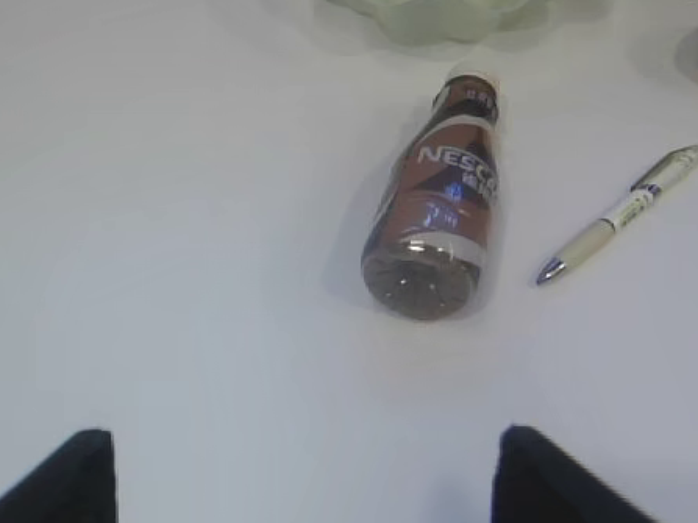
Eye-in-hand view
Looking at this frame, how far are the fingertips from the coffee at <434, 197>?
A. 26.8 cm B. 49.7 cm
A
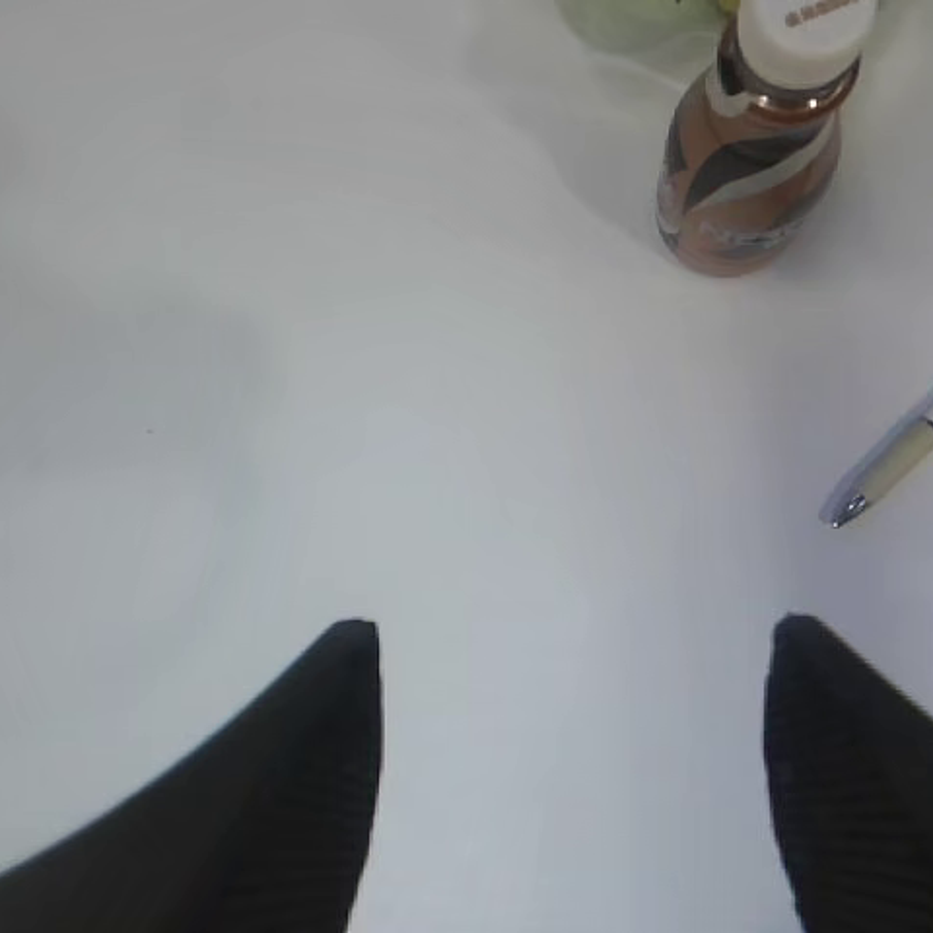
Looking at this frame, how far are the fingertips from the coffee at <759, 135>?
A. 9.3 cm B. 19.5 cm
B
